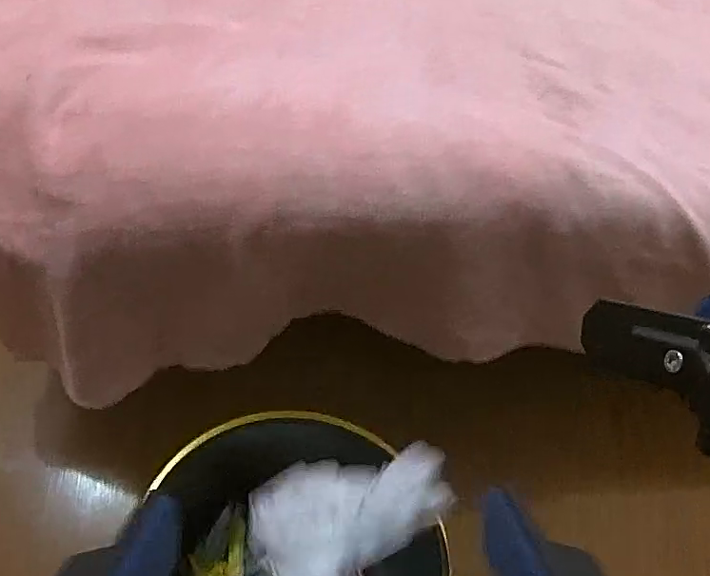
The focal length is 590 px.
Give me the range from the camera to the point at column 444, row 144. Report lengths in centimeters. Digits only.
36.5
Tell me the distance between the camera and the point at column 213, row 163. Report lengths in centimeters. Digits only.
33.0
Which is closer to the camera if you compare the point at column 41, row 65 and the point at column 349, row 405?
point at column 41, row 65
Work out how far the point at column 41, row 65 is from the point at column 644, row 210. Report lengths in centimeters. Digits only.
44.3
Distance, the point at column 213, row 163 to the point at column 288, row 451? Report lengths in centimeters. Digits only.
27.7
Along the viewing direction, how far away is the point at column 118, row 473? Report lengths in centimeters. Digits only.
60.5
